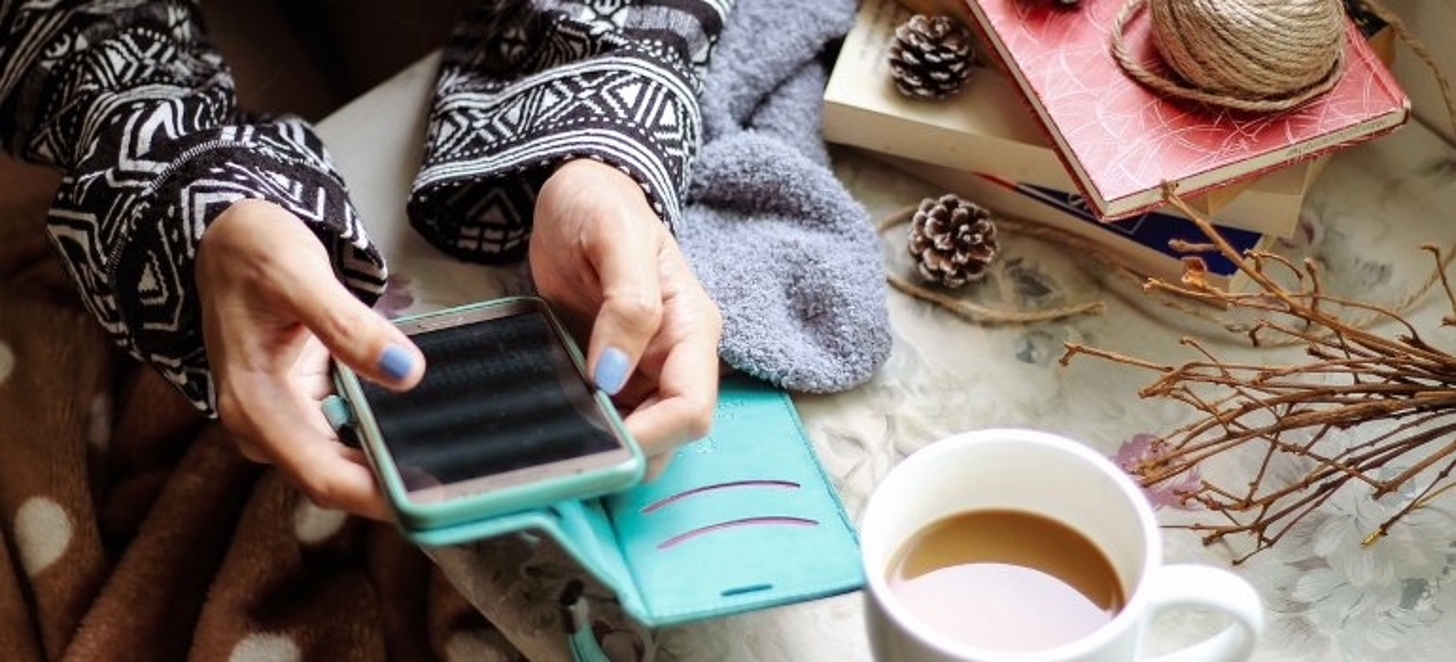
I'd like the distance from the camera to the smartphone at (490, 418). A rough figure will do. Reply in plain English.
The depth of the smartphone at (490, 418) is 76 cm.
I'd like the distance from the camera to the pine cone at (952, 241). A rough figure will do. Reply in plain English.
The depth of the pine cone at (952, 241) is 91 cm.
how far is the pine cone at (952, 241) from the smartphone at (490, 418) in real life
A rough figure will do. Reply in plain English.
The direct distance between the smartphone at (490, 418) and the pine cone at (952, 241) works out to 24 cm.
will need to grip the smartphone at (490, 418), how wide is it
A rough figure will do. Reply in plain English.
The smartphone at (490, 418) is approximately 8 cm in width.
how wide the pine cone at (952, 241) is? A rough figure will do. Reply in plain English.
The true width of the pine cone at (952, 241) is 4 cm.
